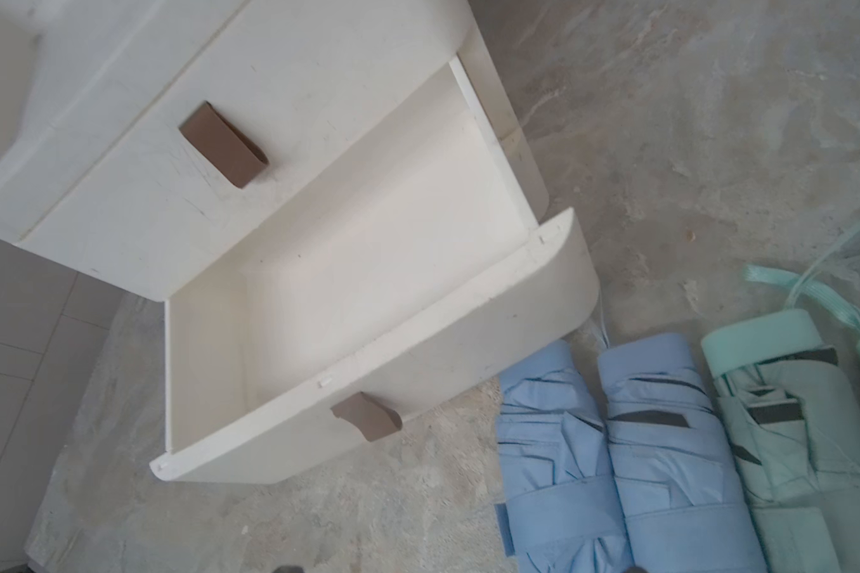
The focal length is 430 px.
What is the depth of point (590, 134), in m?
0.36
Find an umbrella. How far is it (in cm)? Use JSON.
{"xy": [691, 530], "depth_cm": 21.6}
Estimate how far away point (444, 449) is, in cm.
33.8
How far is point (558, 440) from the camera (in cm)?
26.1
